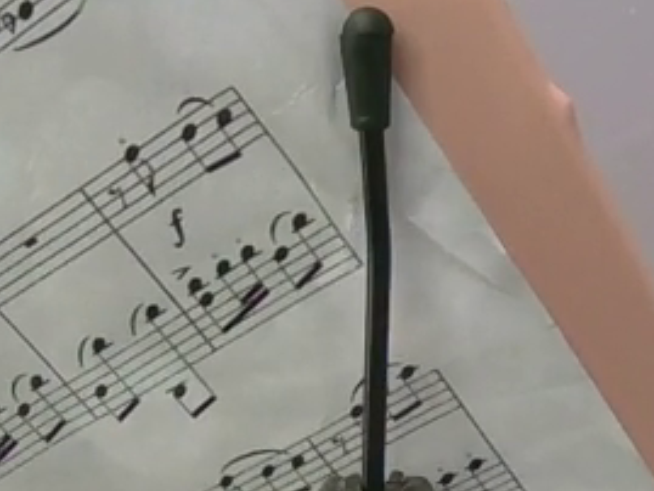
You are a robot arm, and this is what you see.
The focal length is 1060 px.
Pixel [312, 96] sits 0.135 m from the camera.
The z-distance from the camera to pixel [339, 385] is 0.147 m.
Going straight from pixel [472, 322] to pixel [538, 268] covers 0.012 m.
